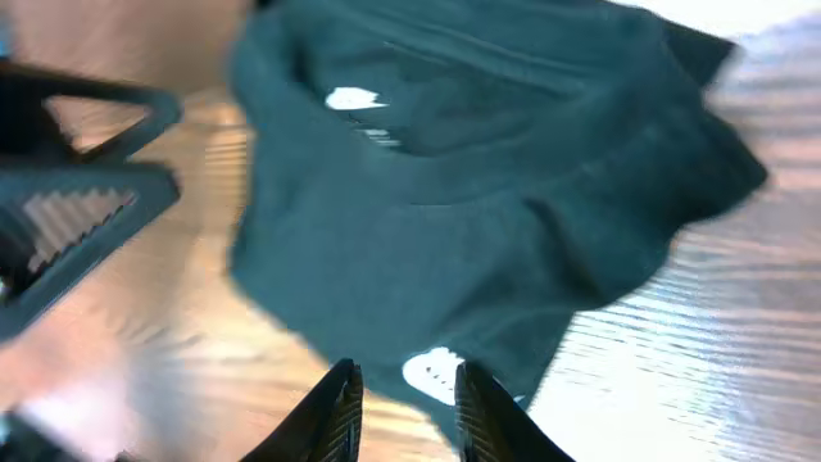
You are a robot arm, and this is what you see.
To be level with the logo at (x=430, y=372), the gripper must still advance 3.0 in.
The off-center distance of the logo at (x=430, y=372) from the gripper centerline is 0.4 in right.
